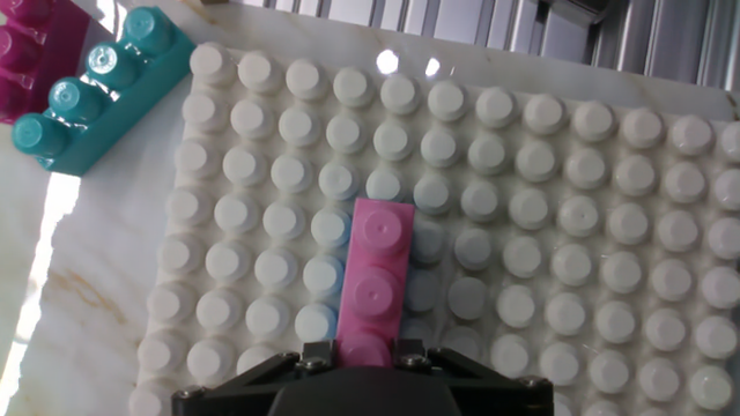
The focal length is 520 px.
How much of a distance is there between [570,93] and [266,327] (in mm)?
269

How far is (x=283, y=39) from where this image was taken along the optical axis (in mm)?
385

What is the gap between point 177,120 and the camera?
1.250ft

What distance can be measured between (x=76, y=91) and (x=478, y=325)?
0.292m

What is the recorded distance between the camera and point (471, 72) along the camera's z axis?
383 mm

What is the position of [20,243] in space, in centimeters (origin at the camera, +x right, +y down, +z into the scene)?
(-25.4, 2.9, 37.7)

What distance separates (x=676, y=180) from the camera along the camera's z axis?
0.335 metres

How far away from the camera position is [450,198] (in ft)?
1.116

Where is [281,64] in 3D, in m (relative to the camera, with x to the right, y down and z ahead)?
(-0.061, -0.093, 0.349)

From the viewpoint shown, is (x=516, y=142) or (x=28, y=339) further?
(x=28, y=339)

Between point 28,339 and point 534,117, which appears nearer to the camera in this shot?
point 534,117

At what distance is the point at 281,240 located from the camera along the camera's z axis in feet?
1.127

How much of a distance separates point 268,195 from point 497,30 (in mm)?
207

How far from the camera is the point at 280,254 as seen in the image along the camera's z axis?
1.108 feet

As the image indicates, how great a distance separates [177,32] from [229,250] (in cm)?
14.8

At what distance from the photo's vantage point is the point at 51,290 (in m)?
0.375

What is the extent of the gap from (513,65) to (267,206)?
0.672 feet

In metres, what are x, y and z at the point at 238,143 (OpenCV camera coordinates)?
(-0.089, -0.040, 0.347)

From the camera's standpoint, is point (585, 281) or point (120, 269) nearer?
point (585, 281)

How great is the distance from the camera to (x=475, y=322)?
33.9cm

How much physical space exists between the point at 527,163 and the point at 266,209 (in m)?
0.172
